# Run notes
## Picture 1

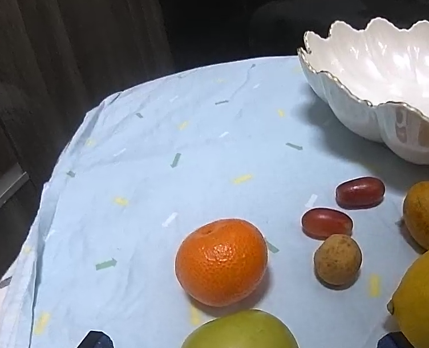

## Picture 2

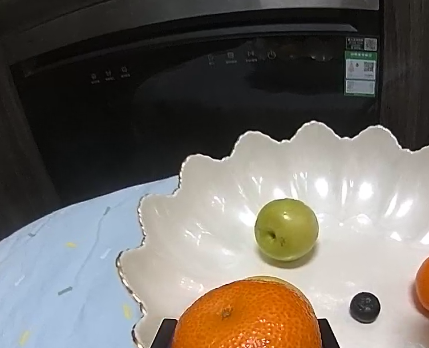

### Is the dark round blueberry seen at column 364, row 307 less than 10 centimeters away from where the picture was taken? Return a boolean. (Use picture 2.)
False

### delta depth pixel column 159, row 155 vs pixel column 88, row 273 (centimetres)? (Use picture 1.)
Approximately 9.7 centimeters

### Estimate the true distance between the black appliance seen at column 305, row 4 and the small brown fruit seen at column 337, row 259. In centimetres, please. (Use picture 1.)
Approximately 53.7 centimeters

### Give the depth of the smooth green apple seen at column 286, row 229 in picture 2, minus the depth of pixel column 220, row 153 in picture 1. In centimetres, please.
-4.7 centimeters

